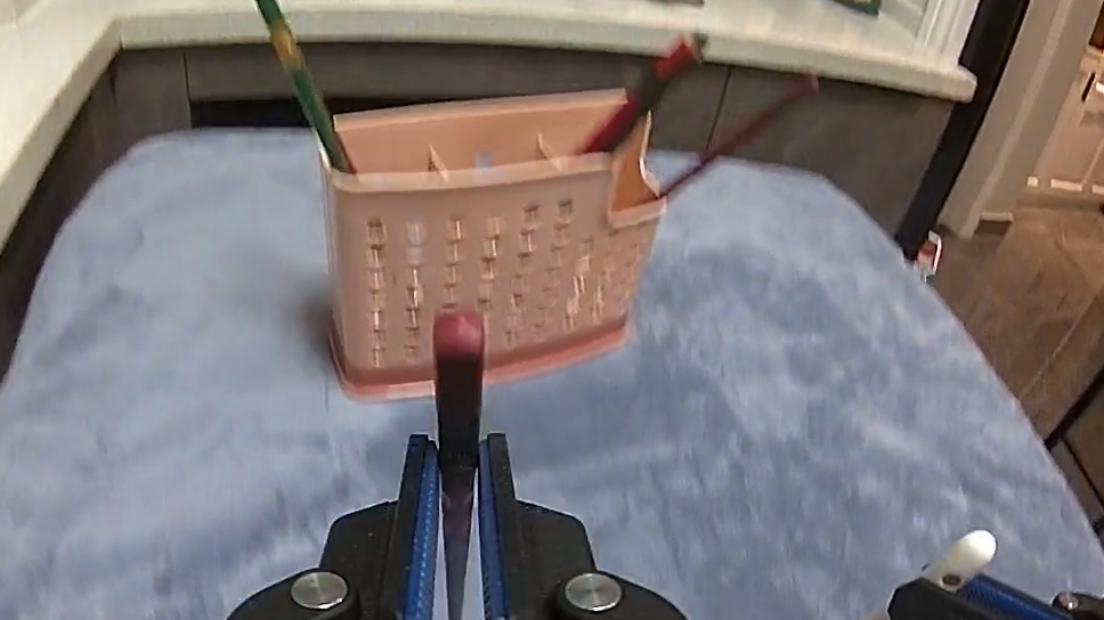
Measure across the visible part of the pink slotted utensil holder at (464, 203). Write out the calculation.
Real span ≈ 16.1 cm
Opposite edges: (482, 101), (507, 378)
Span in pixels = √((507 − 482)² + (378 − 101)²) = 278 px
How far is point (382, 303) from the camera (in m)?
0.355
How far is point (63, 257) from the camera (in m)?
0.476
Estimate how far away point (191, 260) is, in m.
0.469
